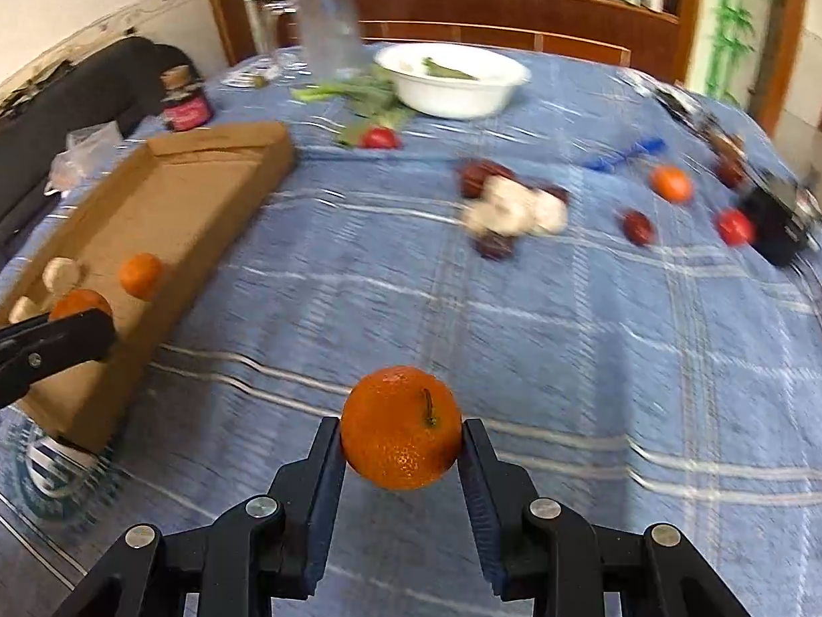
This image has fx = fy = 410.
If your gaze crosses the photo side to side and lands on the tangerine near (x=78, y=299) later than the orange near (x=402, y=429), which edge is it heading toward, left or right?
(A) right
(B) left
(B)
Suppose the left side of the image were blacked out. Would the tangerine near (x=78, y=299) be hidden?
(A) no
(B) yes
(B)
